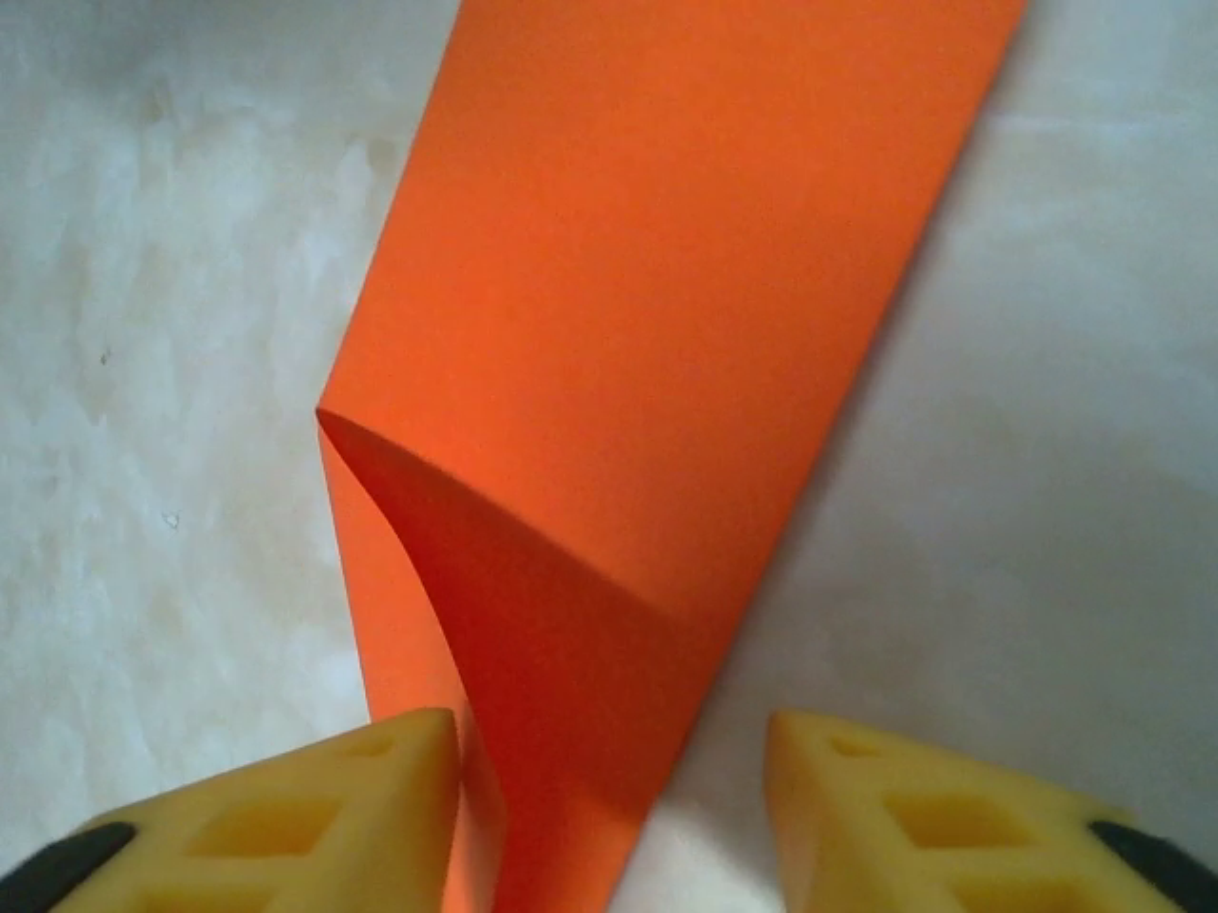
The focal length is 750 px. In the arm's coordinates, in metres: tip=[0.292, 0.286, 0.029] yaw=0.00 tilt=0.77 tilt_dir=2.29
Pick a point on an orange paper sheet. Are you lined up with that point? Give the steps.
Orange paper sheet: pixel (661, 208)
Where the gripper would land if lowered straight down: (670, 722)
Gap right in the image ≈ 0.000 m
Gap up in the image ≈ 0.075 m
Image right, in the arm's axes = (cos(yaw), sin(yaw)) = (cos(0.00), sin(0.00)) = (1.000, 0.000)
Image up, in the arm's axes = (-sin(yaw), cos(yaw)) = (0.000, 1.000)
Move = gap right · image right + gap up · image up = 0.000 · (1.000, 0.000) + 0.075 · (0.000, 1.000) = (0.000, 0.075) m
Goal = tip + move = (0.292, 0.286) + (0.000, 0.075) = (0.292, 0.361) m
Length of the move = √(0.000² + 0.075²) = 0.075 m
Lined up (within 0.02 m)? 0.075 ≥ 0.02, so no
